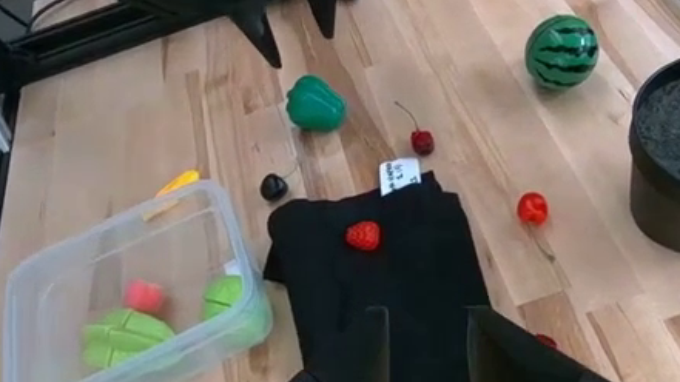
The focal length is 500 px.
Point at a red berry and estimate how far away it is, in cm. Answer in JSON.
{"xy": [534, 208], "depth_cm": 38.8}
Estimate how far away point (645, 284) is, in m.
0.362
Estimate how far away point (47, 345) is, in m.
0.363
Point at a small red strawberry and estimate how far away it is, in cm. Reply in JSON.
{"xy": [363, 237], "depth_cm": 39.8}
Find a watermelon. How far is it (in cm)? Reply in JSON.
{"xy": [560, 46], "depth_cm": 41.9}
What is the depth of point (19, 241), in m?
0.490
